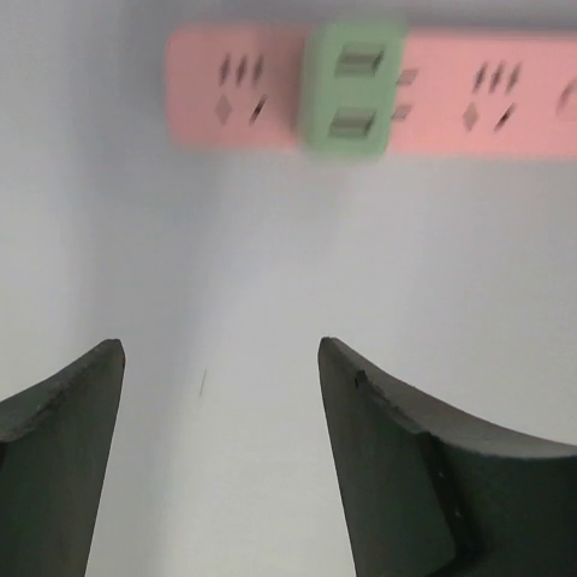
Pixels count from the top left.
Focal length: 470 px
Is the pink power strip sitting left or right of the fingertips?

Right

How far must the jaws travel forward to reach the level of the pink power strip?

9.3 centimetres

